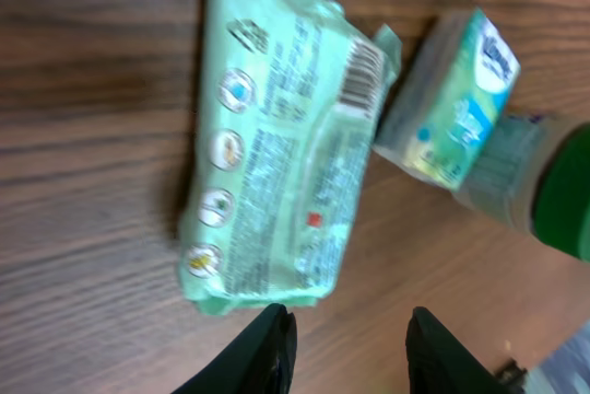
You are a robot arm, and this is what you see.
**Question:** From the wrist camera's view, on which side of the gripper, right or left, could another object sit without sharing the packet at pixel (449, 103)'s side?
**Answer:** left

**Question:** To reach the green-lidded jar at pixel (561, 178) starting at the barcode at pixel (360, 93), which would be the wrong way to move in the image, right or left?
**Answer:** left

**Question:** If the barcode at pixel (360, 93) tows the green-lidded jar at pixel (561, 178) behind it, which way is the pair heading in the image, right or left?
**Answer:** left

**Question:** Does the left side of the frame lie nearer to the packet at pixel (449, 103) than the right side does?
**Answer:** no

